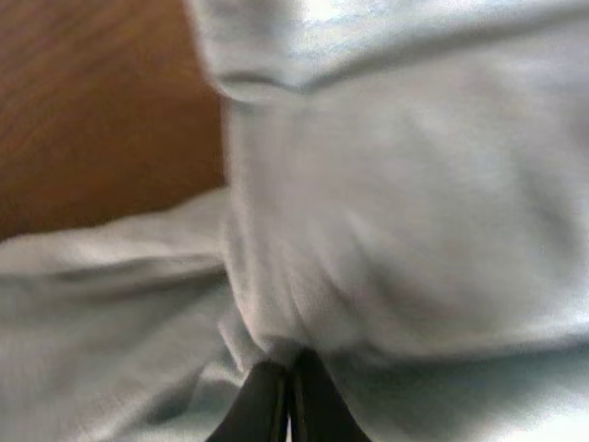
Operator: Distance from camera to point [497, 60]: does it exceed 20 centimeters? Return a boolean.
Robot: false
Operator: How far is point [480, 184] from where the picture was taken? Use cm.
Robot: about 8.9 centimeters
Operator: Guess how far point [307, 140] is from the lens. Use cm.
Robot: about 10.2 centimeters
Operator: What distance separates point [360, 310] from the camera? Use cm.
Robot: about 10.0 centimeters
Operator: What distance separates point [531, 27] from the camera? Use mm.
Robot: about 79 millimeters
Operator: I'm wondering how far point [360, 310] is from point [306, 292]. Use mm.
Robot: about 14 millimeters
